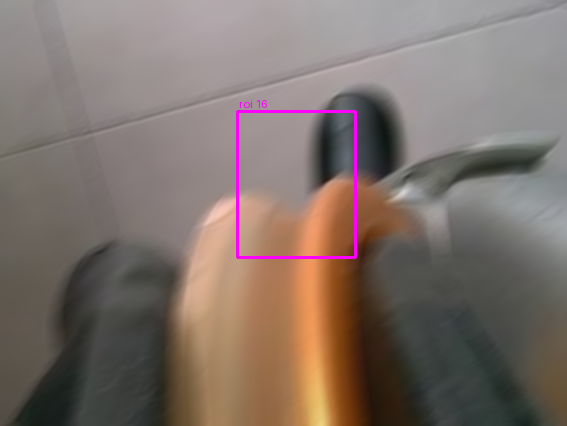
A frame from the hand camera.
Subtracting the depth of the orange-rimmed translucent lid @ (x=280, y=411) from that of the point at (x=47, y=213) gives 56 cm.
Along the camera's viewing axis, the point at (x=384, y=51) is 62 cm out.
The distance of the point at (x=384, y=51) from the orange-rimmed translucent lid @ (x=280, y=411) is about 57 cm.
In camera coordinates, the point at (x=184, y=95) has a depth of 63 cm.
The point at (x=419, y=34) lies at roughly 62 cm from the camera.
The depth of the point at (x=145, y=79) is 62 cm.
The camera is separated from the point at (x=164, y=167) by 64 cm.
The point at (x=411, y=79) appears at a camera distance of 62 cm.
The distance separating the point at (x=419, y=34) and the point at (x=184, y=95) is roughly 21 cm.
